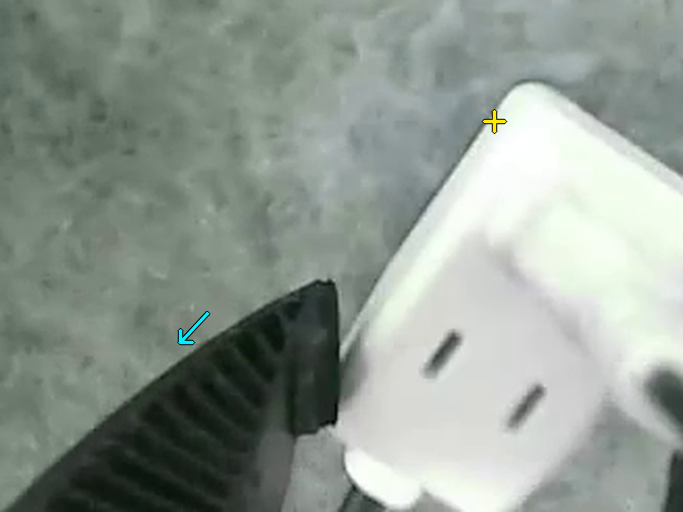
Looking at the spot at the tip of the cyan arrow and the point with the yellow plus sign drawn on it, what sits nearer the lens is the point with the yellow plus sign drawn on it.
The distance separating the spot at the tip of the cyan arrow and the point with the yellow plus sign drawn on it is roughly 55 millimetres.
